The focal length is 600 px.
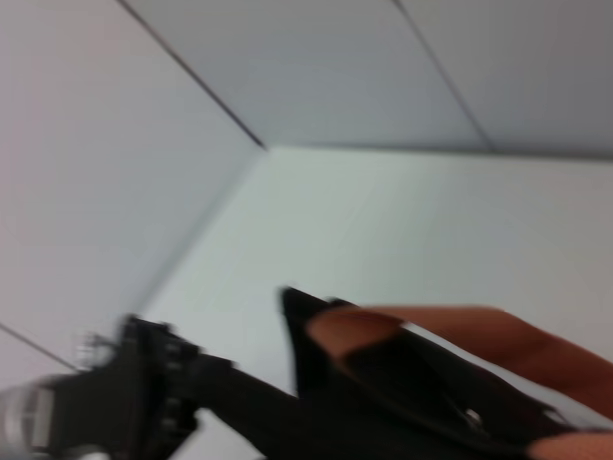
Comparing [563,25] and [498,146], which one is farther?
[498,146]

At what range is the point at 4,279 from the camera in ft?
2.42

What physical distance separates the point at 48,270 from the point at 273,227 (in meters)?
0.28

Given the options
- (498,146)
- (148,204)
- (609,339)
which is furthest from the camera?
(148,204)

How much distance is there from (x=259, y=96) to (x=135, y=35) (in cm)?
17.6

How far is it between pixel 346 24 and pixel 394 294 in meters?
0.25

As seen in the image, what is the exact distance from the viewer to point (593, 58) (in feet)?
1.38

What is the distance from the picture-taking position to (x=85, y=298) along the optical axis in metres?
0.80

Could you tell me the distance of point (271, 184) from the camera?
32.43 inches

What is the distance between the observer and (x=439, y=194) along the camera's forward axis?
598mm

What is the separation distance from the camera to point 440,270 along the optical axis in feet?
1.75

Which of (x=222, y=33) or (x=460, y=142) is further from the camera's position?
(x=222, y=33)

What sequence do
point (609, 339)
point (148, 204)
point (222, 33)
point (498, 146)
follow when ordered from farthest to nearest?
point (148, 204)
point (222, 33)
point (498, 146)
point (609, 339)

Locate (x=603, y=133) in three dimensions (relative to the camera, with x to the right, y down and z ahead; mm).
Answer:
(235, -76, 479)

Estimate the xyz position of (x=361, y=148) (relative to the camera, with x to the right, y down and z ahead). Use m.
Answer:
(0.067, -0.099, 0.736)

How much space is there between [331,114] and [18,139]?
0.37 meters

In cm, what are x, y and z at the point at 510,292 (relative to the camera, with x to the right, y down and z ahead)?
(16.0, 4.9, 47.4)

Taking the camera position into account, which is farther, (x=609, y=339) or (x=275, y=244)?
(x=275, y=244)

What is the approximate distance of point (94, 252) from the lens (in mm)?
794

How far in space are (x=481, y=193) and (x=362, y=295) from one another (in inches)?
5.79

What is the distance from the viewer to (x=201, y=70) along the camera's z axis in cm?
80.5

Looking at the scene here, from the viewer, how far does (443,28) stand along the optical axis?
477mm

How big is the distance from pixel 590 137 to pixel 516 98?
67mm
